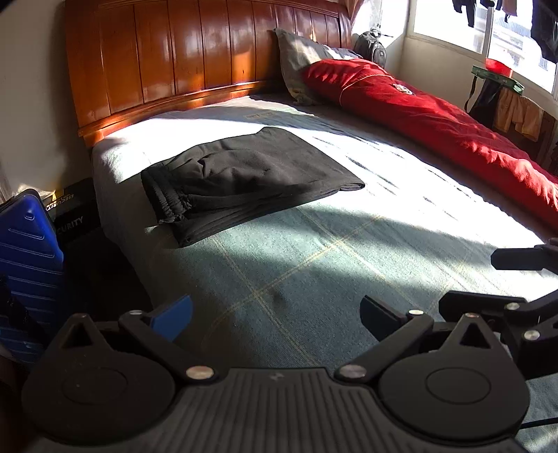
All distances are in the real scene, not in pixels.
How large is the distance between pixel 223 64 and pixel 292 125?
1.421ft

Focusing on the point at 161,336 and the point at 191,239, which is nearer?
the point at 161,336

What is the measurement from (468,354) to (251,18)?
1.180 metres

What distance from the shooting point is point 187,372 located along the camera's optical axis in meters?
0.061

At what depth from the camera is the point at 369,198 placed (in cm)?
47.2

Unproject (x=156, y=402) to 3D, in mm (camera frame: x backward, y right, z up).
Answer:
(-47, -28, -39)

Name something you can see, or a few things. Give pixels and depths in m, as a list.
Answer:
- red quilt [436, 118]: 0.675 m
- grey pillow [303, 59]: 0.923 m
- wooden headboard [195, 59]: 0.761 m
- bed [314, 251]: 0.364 m

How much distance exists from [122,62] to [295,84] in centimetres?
68.2

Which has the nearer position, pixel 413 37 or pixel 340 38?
pixel 340 38

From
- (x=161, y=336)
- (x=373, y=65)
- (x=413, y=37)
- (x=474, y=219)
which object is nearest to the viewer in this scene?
(x=161, y=336)

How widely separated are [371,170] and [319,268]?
1.095 ft

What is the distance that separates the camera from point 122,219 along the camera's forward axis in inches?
17.33

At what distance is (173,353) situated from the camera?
2.70 inches

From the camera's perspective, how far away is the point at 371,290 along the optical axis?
1.047 ft

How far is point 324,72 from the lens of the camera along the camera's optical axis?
89.5 centimetres

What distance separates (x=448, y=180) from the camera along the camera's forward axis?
1.903ft

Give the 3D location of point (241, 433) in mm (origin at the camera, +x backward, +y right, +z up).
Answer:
(-42, -7, -40)

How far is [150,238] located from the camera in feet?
1.233
